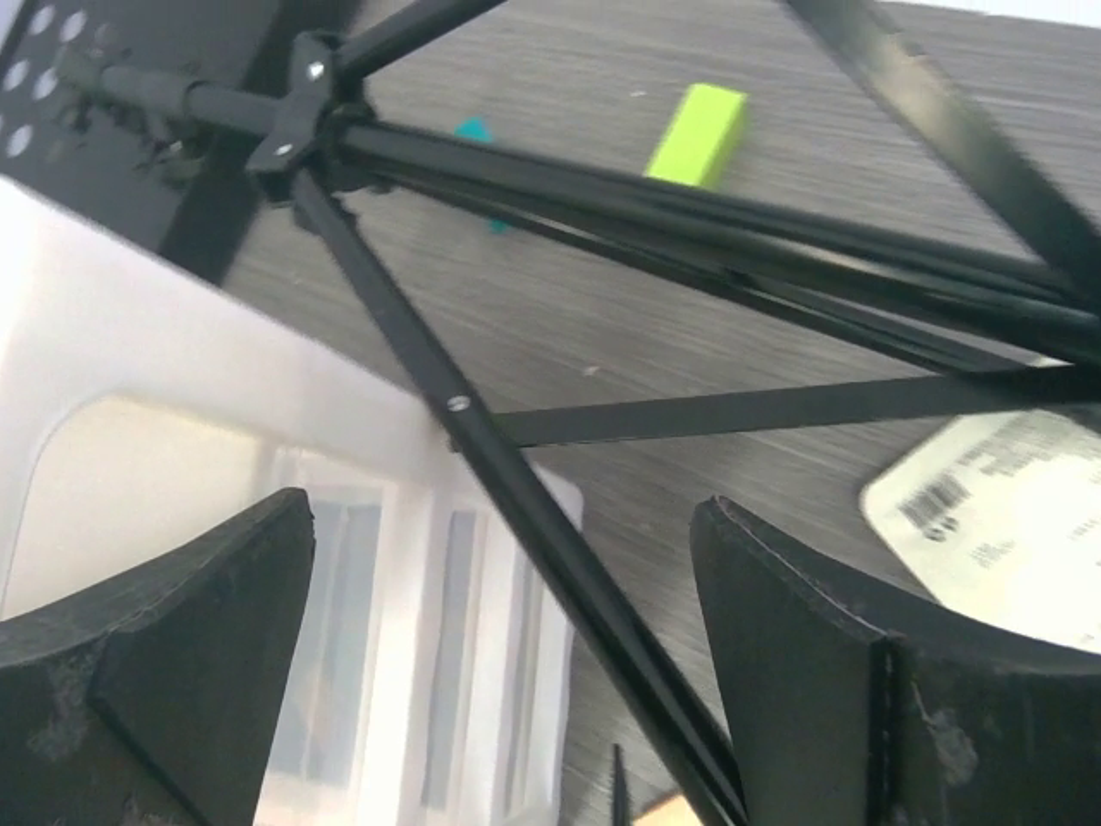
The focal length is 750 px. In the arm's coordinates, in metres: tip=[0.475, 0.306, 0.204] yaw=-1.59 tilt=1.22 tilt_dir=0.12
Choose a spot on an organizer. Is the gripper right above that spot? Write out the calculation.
Organizer: at (59, 403)
Where the gripper would land: (527, 526)
Gap right in the picture ≈ -0.043 m
Gap up in the picture ≈ 0.007 m
Picture right, in the arm's axes = (cos(yaw), sin(yaw)) = (cos(-1.59), sin(-1.59)) = (-0.019, -1.000)
Picture up, in the arm's axes = (-sin(yaw), cos(yaw)) = (1.000, -0.019)
Move = gap right · picture right + gap up · picture up = -0.043 · (-0.019, -1.000) + 0.007 · (1.000, -0.019) = (0.008, 0.043) m
New position = tip + move = (0.475, 0.306) + (0.008, 0.043) = (0.483, 0.349) m
Distance to move = √(0.008² + 0.043²) = 0.044 m
Lined up (within 0.02 m)? 0.044 ≥ 0.02, so no
